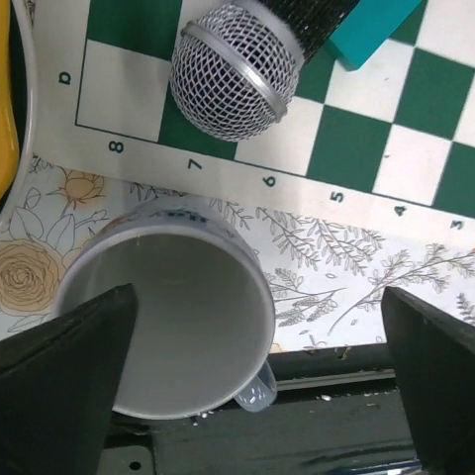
**Question:** After rotating the image 180 degrees, does the microphone near [245, 47] appear to the left of the mug near [170, 249]?
**Answer:** yes

**Question:** Dragging the mouse pointer from the mug near [170, 249] to the microphone near [245, 47] in this image, which way would it move, right or left?
**Answer:** right

